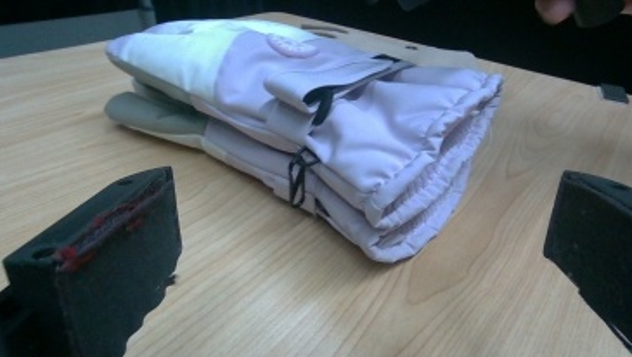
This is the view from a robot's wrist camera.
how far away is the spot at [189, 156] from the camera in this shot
Looks like 24.9 cm.
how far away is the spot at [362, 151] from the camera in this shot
Looks like 15.3 cm.
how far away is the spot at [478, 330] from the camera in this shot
Looks like 14.8 cm.
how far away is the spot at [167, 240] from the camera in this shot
Looks like 7.7 cm.
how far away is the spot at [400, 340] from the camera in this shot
Looks like 14.4 cm.
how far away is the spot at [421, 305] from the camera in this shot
Looks like 15.7 cm.
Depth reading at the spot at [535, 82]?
The depth is 38.7 cm.
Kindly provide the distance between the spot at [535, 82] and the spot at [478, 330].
About 33.4 cm, straight-line.
